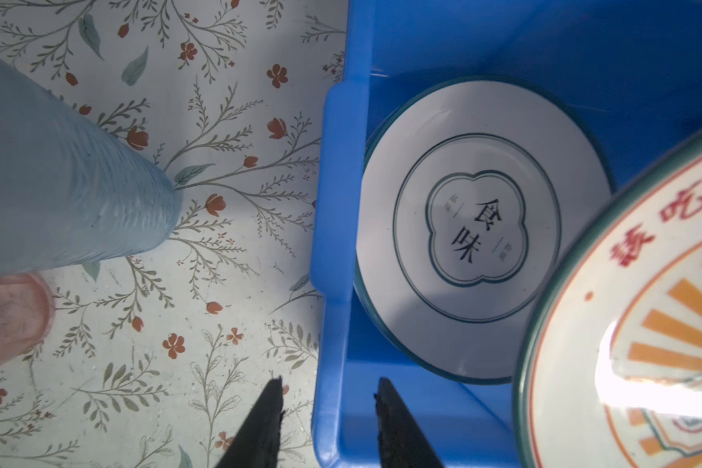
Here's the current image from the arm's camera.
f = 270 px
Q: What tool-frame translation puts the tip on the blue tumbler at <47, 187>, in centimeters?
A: left: 9.8 centimetres; up: 6.0 centimetres; forward: 3.3 centimetres
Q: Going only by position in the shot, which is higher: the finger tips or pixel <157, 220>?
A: pixel <157, 220>
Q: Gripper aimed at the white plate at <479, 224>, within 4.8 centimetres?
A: no
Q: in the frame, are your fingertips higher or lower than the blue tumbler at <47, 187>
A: lower
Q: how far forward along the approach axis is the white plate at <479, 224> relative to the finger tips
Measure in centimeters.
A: approximately 12.2 centimetres
